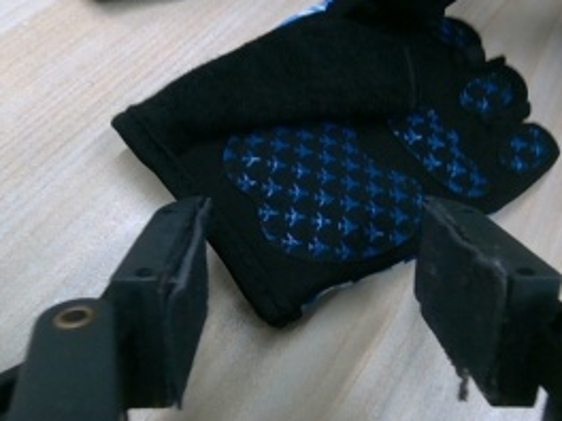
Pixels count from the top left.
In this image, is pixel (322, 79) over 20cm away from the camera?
Nope
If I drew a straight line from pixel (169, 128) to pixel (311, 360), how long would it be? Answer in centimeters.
6.7cm
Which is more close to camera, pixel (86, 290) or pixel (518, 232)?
Pixel (86, 290)
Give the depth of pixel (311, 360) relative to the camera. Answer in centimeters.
11.1cm
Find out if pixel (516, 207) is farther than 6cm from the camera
Yep
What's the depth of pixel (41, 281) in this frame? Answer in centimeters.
11.0cm
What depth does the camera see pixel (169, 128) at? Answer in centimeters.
11.7cm
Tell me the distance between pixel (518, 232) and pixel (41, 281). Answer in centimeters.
12.8cm
